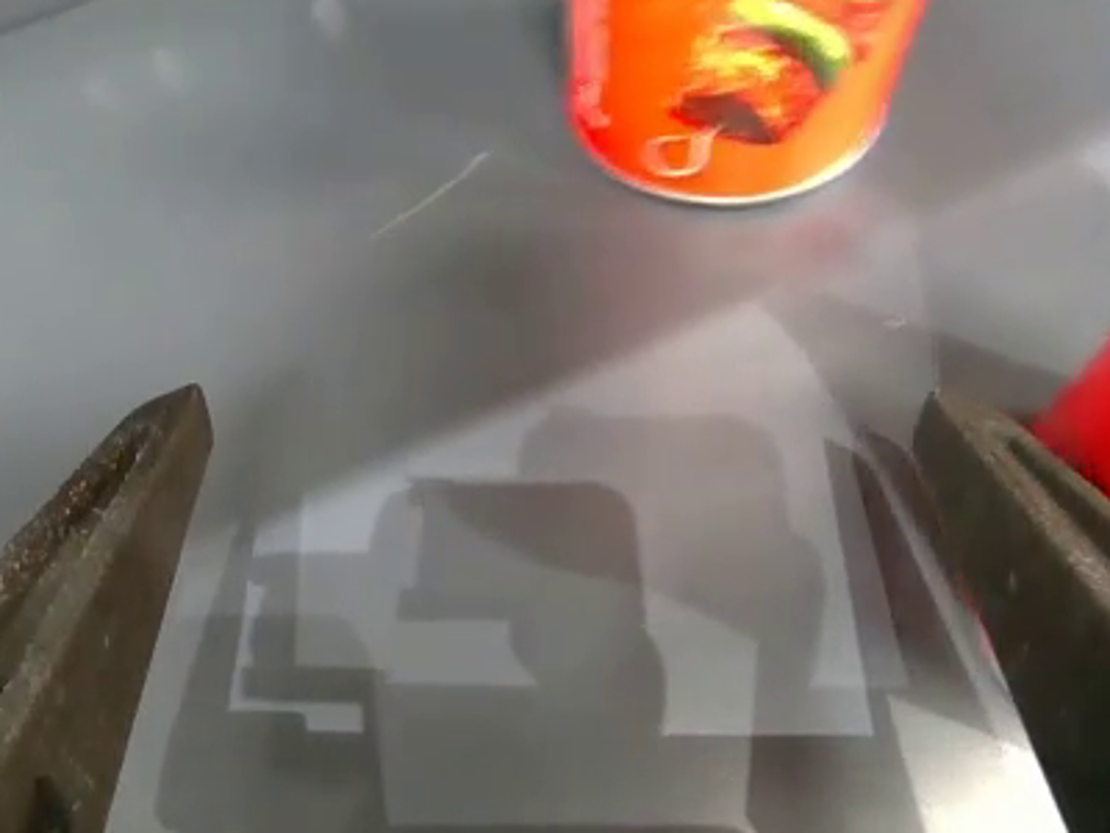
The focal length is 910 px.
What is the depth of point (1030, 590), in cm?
9.7
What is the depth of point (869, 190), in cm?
18.7
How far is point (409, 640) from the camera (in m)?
0.15
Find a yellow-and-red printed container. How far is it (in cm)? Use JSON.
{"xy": [733, 51], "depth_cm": 14.9}
